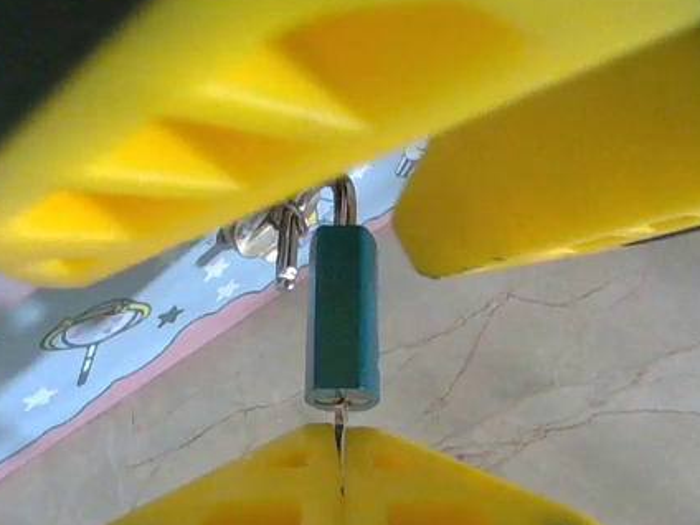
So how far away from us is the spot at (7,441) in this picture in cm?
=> 13.6
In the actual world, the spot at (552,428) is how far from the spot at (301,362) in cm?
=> 6.3
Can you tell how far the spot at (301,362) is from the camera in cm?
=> 16.3
